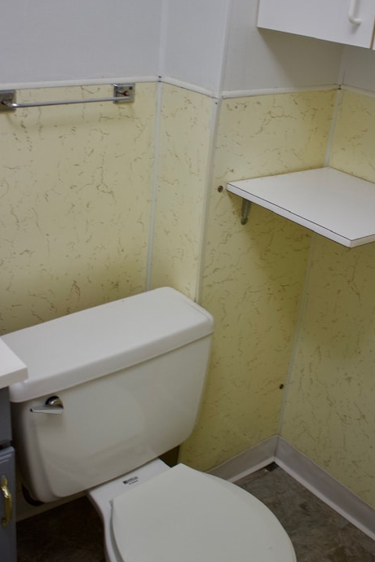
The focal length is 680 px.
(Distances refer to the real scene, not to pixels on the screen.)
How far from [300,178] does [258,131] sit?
0.18 meters

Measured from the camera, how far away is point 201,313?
162 cm

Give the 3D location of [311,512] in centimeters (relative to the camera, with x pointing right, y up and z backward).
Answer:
(36, -68, -202)

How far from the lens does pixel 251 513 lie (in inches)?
58.7

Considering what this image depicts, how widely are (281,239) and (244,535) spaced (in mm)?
757

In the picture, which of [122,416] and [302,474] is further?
[302,474]

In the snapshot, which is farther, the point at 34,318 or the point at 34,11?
the point at 34,318

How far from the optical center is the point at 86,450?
1.49 metres

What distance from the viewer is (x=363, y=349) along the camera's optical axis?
185 centimetres

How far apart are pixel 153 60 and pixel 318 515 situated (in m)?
1.36

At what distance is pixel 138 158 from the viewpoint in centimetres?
167

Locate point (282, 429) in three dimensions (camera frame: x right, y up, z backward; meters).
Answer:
(0.30, -0.47, -2.17)

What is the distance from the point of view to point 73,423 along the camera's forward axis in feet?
4.71

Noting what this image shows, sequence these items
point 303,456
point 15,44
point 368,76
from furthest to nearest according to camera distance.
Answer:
point 303,456 → point 368,76 → point 15,44

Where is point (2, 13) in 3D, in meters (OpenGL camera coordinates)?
(-0.37, 0.53, -1.33)

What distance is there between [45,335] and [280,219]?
684 millimetres

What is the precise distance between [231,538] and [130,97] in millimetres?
1000

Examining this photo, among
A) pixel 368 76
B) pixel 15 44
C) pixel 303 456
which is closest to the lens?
pixel 15 44

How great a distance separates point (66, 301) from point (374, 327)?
0.81 m

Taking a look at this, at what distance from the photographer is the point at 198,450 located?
6.42 feet

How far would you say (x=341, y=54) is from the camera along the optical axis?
1.70 m

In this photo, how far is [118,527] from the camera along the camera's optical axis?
1.43m

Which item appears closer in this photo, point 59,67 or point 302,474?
point 59,67
